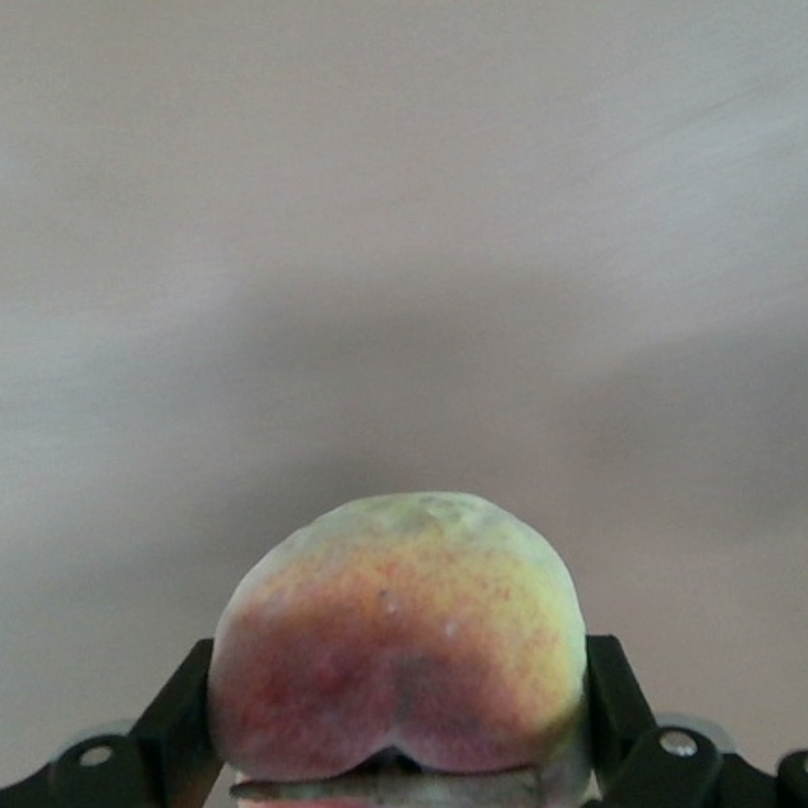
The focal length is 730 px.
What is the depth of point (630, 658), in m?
0.283
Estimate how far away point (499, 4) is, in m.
0.246
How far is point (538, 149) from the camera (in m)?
0.253
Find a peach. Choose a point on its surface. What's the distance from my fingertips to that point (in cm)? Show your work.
Where the fingertips would meet: pixel (408, 660), depth ≈ 16.4 cm
Peach: pixel (400, 645), depth ≈ 12.6 cm
Ahead = object depth − fingertip depth = 12.6 − 16.4 = -3.8 cm
Right of the fingertips ≈ 0.1 cm
Down from the fingertips ≈ -1.6 cm
Distance = √(ahead² + right² + down²) = √((-3.8)² + 0.1² + (-1.6)²) = 4.1 cm
